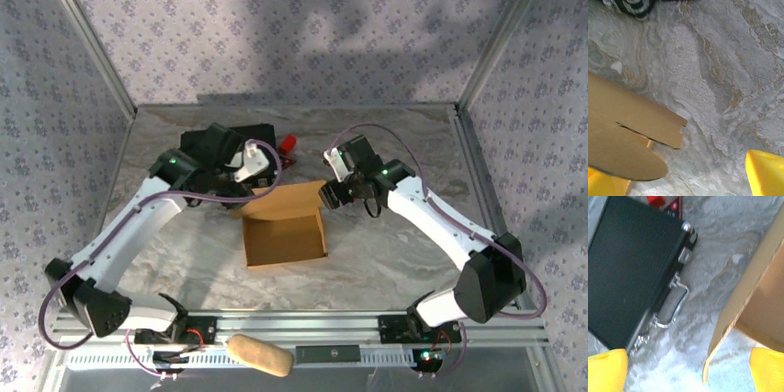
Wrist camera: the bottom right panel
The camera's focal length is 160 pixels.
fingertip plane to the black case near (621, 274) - 9.4 inches
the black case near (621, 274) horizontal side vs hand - left
